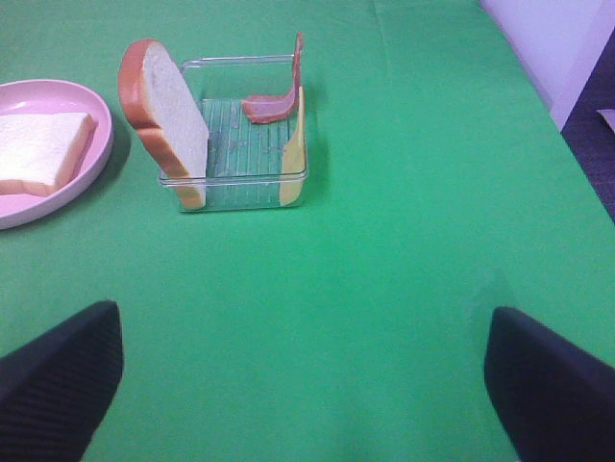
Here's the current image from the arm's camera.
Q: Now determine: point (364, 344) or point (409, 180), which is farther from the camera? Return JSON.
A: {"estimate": "point (409, 180)"}
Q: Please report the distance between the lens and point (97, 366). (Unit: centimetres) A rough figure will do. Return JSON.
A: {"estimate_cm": 11}
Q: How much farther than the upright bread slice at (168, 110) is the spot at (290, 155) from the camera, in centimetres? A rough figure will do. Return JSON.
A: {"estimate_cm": 7}
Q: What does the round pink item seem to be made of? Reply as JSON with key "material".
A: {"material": "plastic"}
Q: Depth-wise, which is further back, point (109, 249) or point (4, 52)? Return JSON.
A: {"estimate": "point (4, 52)"}
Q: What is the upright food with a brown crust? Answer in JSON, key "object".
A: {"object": "bread slice"}
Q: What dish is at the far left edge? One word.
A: plate
